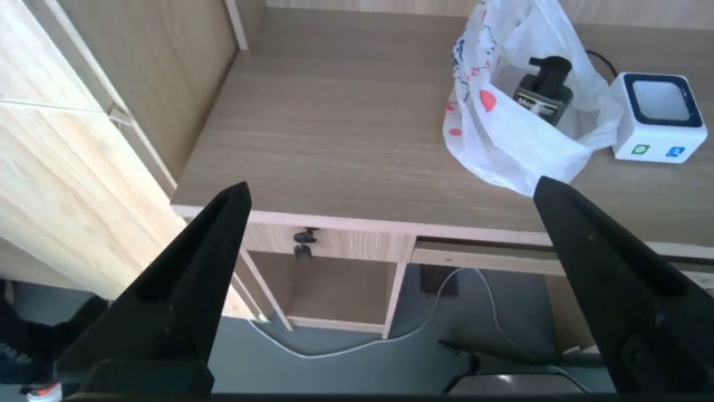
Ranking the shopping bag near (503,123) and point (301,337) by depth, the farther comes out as point (301,337).
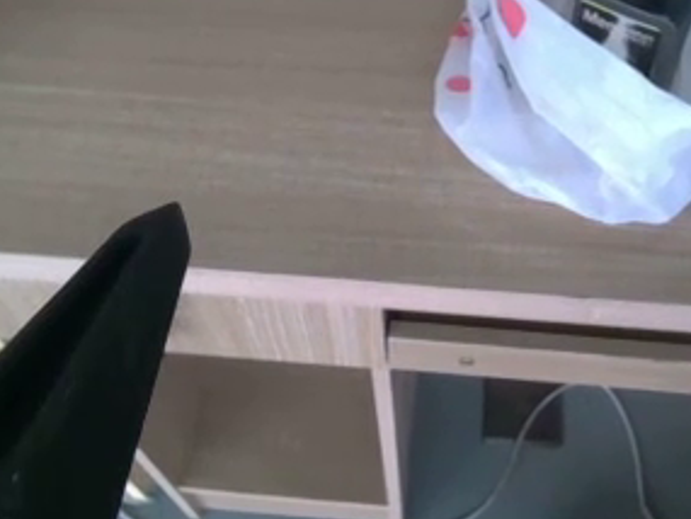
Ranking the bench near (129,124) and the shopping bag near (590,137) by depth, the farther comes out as the bench.
